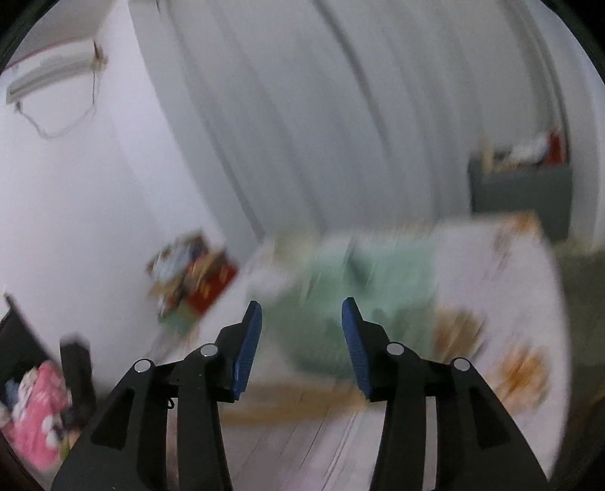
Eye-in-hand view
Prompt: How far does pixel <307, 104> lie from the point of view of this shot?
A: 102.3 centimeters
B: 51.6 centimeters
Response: A

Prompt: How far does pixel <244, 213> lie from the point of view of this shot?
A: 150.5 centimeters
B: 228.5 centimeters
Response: A

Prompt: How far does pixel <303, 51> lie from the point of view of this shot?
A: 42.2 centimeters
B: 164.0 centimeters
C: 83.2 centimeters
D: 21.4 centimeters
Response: C

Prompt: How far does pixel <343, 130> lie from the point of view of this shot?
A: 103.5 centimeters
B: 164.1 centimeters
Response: A

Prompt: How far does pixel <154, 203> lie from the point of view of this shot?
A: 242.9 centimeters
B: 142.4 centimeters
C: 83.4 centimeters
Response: B

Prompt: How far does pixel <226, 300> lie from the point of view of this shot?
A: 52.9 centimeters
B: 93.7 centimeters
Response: A

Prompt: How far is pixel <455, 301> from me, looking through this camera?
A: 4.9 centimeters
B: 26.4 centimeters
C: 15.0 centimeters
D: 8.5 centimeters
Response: B

